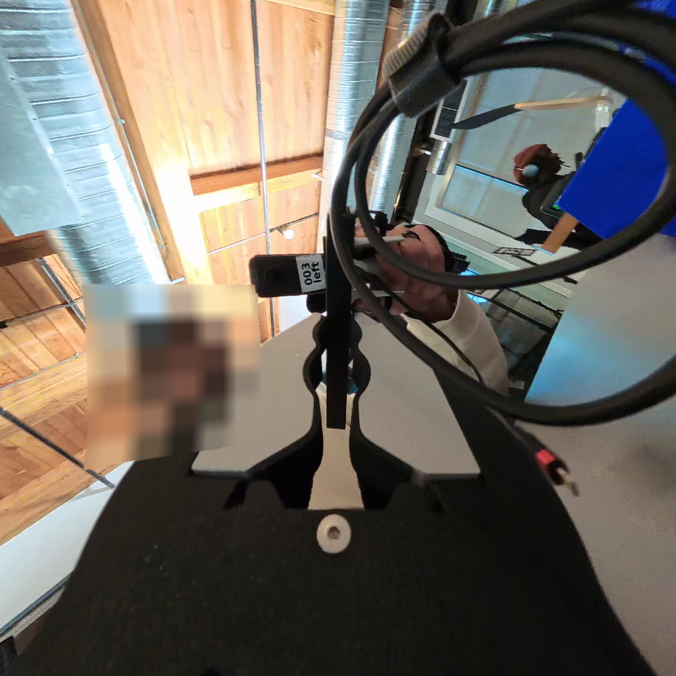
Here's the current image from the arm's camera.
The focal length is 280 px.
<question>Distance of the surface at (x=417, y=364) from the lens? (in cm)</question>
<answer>The surface at (x=417, y=364) sits about 9.4 centimetres away.</answer>
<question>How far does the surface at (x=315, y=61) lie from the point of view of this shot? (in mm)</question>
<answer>2669 millimetres, roughly.</answer>
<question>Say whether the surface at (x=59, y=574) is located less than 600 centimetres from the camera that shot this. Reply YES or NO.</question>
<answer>YES</answer>
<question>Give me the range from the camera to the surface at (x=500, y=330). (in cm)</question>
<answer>438.3 centimetres from the camera.</answer>
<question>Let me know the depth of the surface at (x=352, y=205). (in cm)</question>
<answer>Roughly 310.6 centimetres from the viewpoint.</answer>
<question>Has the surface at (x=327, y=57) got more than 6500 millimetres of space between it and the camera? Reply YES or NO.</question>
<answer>NO</answer>
